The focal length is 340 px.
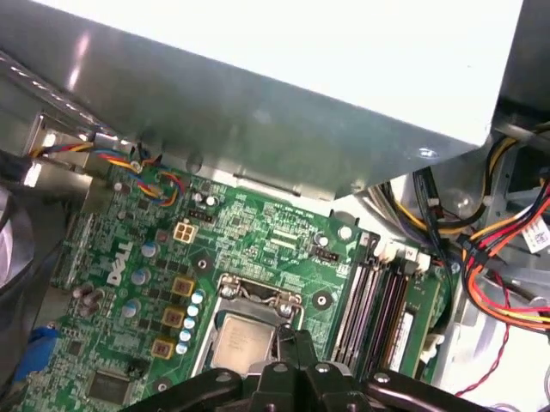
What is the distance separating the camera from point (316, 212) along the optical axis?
0.22 meters

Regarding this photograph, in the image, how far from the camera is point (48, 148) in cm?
13.1

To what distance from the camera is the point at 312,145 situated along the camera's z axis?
0.349 ft

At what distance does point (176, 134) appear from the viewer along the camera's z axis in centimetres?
15.2

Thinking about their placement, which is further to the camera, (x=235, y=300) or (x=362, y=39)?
(x=235, y=300)

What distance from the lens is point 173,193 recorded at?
0.21m

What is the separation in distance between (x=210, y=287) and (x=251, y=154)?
94 mm

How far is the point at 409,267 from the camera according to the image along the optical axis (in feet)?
0.63

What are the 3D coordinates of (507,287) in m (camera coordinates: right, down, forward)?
(0.137, 0.046, 0.199)

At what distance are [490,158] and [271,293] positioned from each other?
0.16 metres

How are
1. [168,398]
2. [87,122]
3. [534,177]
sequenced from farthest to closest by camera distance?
[534,177], [87,122], [168,398]

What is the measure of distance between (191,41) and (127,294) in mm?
173

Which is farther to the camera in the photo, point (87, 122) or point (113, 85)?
point (87, 122)

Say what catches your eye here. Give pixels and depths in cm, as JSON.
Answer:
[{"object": "green motherboard", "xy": [250, 227], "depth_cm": 20.8}]

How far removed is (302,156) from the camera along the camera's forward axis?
12.5 cm

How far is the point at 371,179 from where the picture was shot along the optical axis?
12.7 cm

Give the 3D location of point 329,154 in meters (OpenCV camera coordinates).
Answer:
(0.018, -0.018, 0.111)
